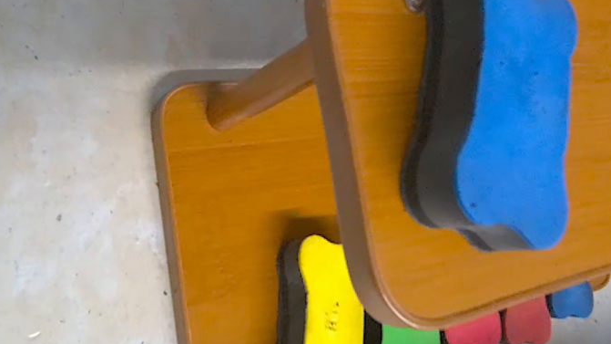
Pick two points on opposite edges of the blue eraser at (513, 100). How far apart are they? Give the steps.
Physical size: about 4.0 cm
Endpoints: (420, 96), (570, 104)
Size in pixels = sqrt((570 - 420)^2 + (104 - 96)^2) = 150 px
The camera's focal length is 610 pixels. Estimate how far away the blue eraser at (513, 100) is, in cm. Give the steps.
Distance = focal length * physical size / size in pixels = 610 * 4.0 / 150 = 16.3 cm
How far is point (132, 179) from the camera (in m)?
0.27
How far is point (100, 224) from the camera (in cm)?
26.1
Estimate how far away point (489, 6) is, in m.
0.16
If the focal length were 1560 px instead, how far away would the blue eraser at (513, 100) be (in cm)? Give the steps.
Distance = focal length * physical size / size in pixels = 1560 * 4.0 / 150 = 41.6 cm
